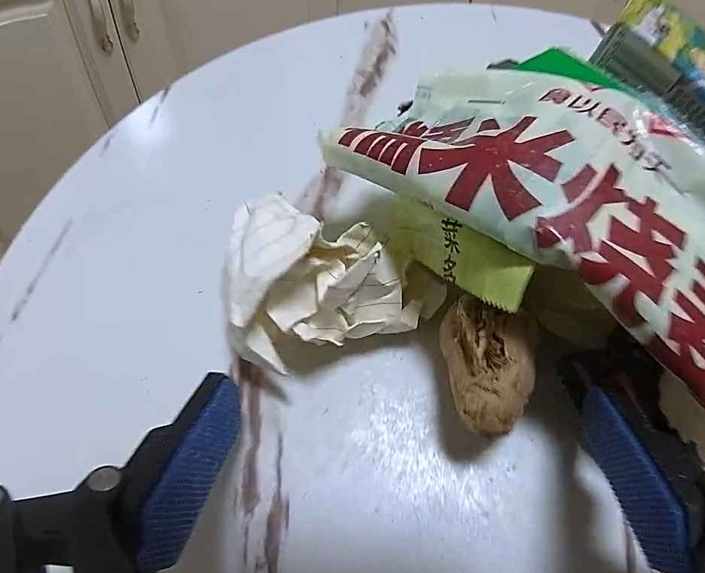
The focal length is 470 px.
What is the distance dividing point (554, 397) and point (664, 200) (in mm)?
69

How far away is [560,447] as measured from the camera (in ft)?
0.416

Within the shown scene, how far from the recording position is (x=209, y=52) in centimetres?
79.8

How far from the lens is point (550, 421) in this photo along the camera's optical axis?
0.131 metres

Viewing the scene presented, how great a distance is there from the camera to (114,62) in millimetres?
705

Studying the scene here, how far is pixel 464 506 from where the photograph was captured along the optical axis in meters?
0.122

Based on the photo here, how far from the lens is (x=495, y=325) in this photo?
11.6cm

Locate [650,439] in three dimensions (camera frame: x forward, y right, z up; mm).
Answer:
(83, 61, -34)

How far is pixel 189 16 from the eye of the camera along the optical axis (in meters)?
0.720

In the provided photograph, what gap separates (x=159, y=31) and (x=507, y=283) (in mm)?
841

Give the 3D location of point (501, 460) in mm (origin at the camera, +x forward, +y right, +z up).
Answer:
(127, 42, -51)

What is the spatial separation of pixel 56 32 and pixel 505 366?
84.2cm

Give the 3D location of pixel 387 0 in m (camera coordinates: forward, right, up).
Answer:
(0.910, 0.064, 0.624)

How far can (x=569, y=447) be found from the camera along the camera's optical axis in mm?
126

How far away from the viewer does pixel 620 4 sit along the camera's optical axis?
27.93 inches
